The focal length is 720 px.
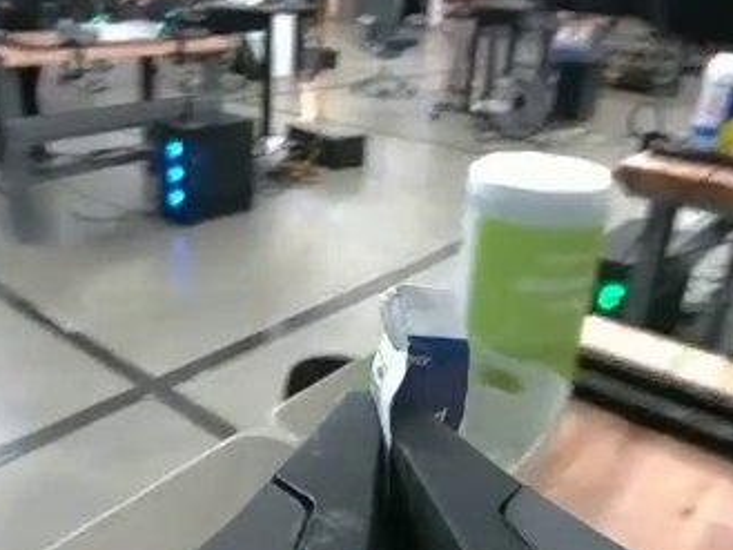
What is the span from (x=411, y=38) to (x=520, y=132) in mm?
1188

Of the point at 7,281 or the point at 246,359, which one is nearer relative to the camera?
the point at 246,359

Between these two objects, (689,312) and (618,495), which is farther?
(689,312)

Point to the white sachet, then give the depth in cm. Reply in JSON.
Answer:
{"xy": [391, 408], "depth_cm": 9.7}

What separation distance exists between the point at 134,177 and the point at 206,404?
2.571 metres

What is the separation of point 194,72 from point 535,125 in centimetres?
259.3

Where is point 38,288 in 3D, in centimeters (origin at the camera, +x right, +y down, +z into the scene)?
(-131.8, 5.2, 280.9)

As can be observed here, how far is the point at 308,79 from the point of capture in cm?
575.4

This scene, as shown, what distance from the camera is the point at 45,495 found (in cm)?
169.7

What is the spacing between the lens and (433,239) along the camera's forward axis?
12.084ft

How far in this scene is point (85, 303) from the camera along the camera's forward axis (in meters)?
2.712

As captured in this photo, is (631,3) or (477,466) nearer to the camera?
(477,466)

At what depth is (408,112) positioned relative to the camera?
5727 millimetres

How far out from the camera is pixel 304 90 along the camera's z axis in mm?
5686

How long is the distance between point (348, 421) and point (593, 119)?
590.4 centimetres

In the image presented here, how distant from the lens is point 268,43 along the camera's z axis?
439.9cm

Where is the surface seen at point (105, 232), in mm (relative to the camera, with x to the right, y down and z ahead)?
(-1279, -208, 3465)

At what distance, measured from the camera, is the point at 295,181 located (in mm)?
4535
